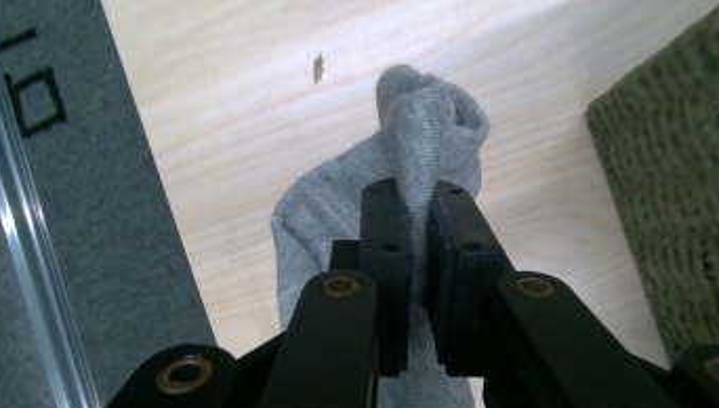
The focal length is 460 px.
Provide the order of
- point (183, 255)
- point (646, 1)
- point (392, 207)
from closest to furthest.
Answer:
1. point (392, 207)
2. point (646, 1)
3. point (183, 255)

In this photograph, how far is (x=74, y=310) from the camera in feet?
3.273

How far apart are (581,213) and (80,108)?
41.59 inches

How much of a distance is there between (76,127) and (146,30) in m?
0.860

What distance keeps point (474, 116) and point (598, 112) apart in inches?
4.64

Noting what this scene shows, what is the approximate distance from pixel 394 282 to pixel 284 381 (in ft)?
0.112

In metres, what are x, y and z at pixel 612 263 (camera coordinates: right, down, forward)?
(0.138, 0.033, 0.239)

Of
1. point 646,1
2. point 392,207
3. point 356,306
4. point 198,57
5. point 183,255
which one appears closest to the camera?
point 356,306

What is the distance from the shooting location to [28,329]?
3.334 ft

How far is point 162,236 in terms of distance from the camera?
96.6cm

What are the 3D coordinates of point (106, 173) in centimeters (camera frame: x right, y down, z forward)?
(-53.3, -6.3, 98.7)

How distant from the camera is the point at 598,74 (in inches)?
9.52

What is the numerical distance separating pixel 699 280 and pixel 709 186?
0.050 meters

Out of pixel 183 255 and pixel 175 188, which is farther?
pixel 183 255

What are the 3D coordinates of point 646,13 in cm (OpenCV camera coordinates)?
(15.4, -10.2, 23.9)

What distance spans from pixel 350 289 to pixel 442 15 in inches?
8.61

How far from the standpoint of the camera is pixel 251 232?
10.62 inches

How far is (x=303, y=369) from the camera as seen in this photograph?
0.059 m

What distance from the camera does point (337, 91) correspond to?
0.263 metres

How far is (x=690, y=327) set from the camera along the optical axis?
20.2 cm

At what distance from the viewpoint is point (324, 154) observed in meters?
0.264

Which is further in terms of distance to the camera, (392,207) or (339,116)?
(339,116)

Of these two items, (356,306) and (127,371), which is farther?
(127,371)
